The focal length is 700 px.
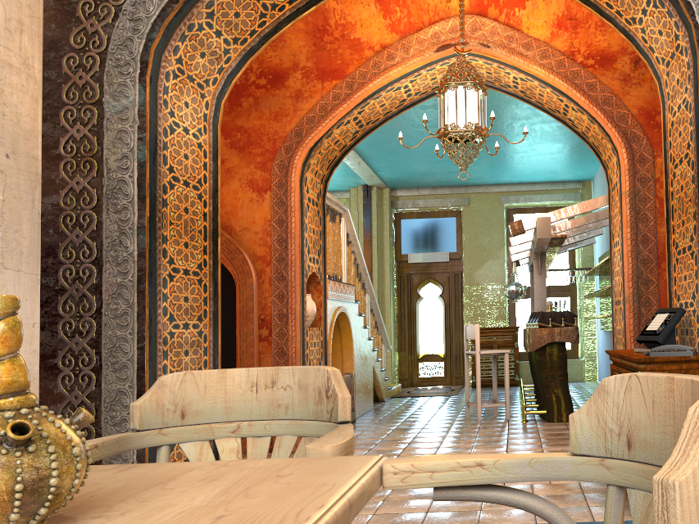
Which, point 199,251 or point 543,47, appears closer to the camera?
point 199,251

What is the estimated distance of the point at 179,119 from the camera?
541cm

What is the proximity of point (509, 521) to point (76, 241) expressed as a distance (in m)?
3.34

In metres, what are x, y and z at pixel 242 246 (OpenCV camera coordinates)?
(-1.13, -0.16, 8.16)

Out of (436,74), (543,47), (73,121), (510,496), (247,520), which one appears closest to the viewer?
(247,520)

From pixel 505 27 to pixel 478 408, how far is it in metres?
4.82

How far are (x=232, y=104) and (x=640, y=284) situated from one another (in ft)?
16.3

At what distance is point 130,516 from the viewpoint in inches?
44.7

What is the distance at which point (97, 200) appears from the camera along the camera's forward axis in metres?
4.99

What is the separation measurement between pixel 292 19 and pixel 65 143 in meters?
2.02

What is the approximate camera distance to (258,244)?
8.13 m

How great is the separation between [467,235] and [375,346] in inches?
161

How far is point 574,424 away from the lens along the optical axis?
1307 millimetres

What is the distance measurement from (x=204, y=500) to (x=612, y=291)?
7705mm

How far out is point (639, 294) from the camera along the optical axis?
23.2ft

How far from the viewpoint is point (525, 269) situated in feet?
49.5

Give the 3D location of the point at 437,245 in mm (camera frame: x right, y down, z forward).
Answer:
(1954, -379, 15647)

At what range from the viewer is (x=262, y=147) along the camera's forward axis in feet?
27.0

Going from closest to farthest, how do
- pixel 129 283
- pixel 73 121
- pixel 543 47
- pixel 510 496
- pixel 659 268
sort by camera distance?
pixel 510 496 → pixel 129 283 → pixel 73 121 → pixel 659 268 → pixel 543 47

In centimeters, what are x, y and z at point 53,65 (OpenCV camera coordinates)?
(-189, -127, 515)

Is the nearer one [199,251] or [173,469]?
[173,469]

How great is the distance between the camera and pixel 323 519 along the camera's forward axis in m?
1.04

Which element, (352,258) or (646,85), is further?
(352,258)
